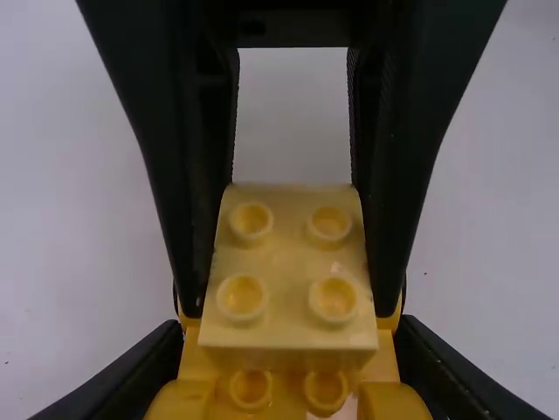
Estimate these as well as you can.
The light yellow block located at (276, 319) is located 3.2 cm from the end effector's fingertips.
